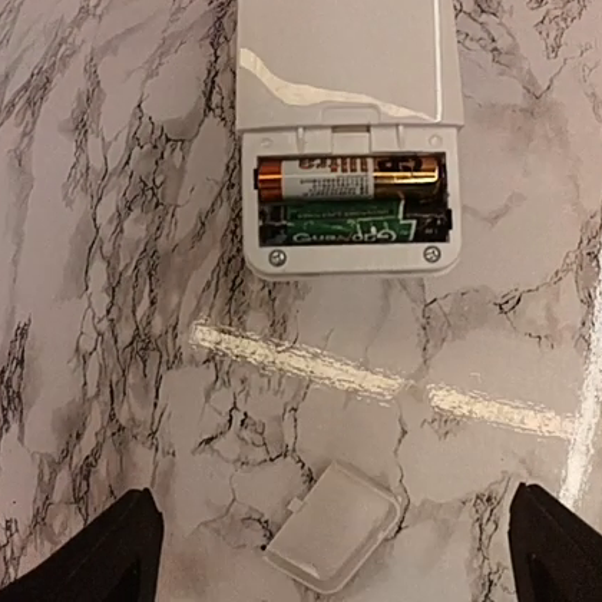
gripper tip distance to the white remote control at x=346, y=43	11 centimeters
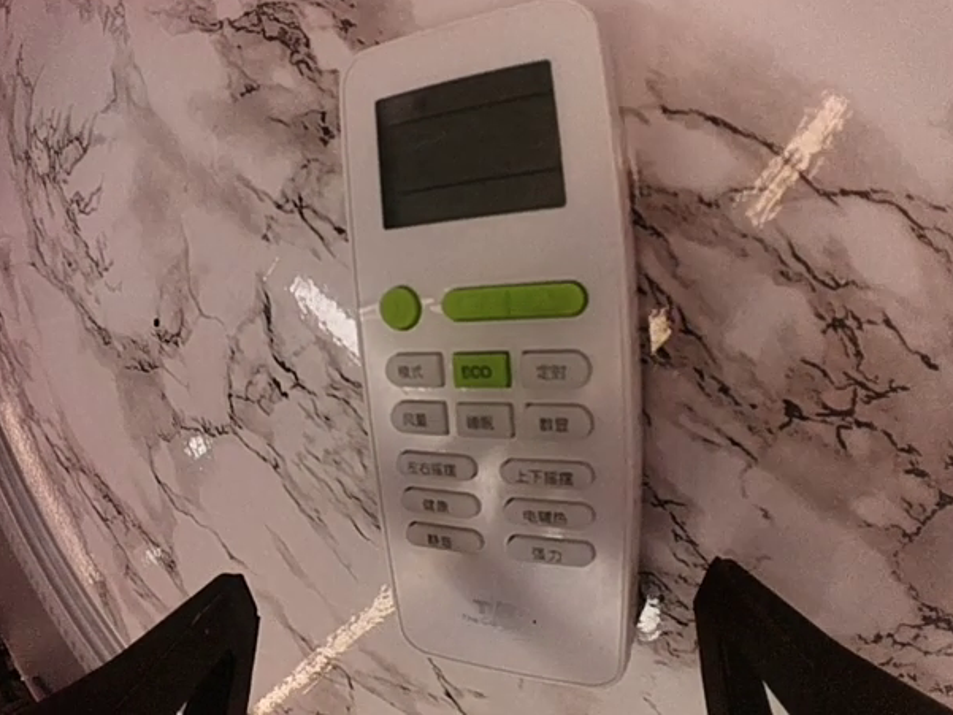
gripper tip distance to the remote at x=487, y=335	5 centimeters
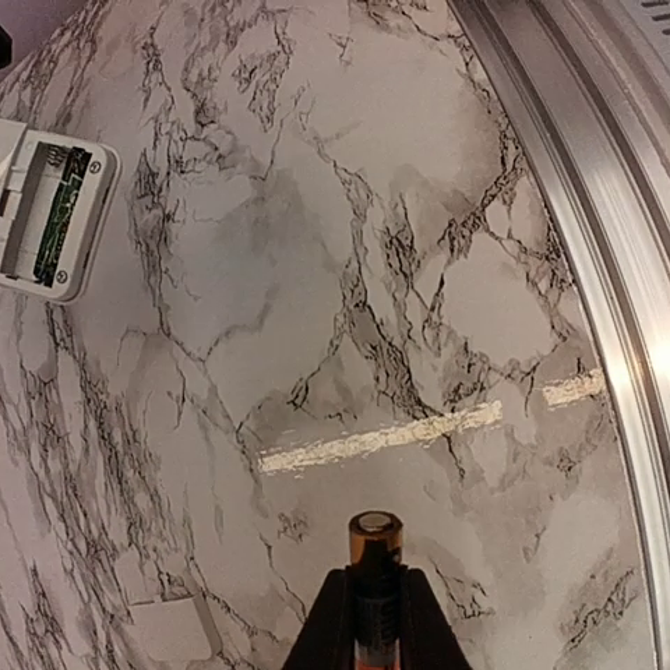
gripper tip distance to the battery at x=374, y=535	2 centimeters
